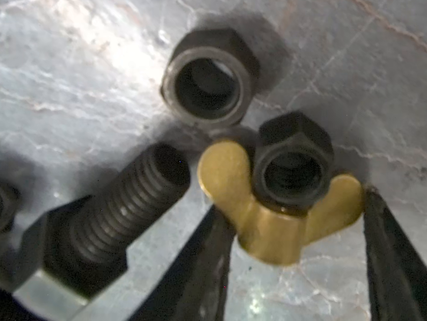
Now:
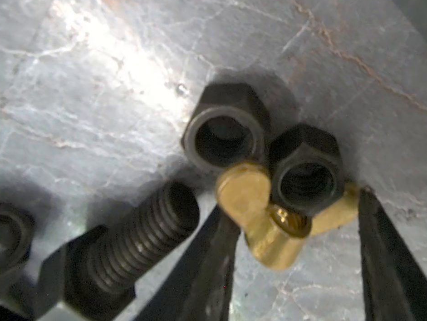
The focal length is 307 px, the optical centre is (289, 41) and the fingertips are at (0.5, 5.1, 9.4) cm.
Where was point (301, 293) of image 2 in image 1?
[309, 265]
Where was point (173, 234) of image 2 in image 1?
[159, 195]
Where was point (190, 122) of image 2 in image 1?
[168, 69]
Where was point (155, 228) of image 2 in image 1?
[139, 189]
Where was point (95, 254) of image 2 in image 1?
[76, 219]
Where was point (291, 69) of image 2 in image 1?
[280, 10]
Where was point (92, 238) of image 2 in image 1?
[76, 205]
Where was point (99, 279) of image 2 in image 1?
[81, 246]
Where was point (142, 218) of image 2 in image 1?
[125, 179]
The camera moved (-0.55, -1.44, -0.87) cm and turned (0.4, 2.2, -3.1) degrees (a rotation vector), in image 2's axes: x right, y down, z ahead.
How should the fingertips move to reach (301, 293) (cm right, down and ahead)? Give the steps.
Match in image 1: (309, 265)
Lens distortion: small, but non-square pixels can throw off triangulation
Depth ≈ 11.4 cm
Right of the camera ≈ 0.4 cm
Down from the camera ≈ 8.7 cm
Offset = (right, down, depth) - fingertips = (0.4, 8.7, 11.4) - (0.5, 5.1, 9.4) = (-0.1, 3.6, 2.0) cm
Between the fingers? no
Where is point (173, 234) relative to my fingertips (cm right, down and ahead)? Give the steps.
Match in image 1: (159, 195)
Lens distortion: small
Corrected for the turn = (159, 195) rotated by (-0.4, -2.2, 3.1) degrees = (136, 193)
Disparity in y = 193 - 234 = -41 px
Pixels from centre = 193 - 41 = 152 px
Depth = (focal length × move down - pixels from centre × move ahead) / disparity = (307 × (-1.44) - 152 × (-0.87)) / (-41) = (-442.08 - (-132.24)) / (-41) = -309.84 / (-41) = 7.6 cm
Right of the camera ≈ -2.9 cm
Down from the camera ≈ 4.4 cm
Offset = (right, down, depth) - fingertips = (-2.9, 4.4, 7.6) - (0.5, 5.1, 9.4) = (-3.4, -0.7, -1.8) cm
Between the fingers? maybe
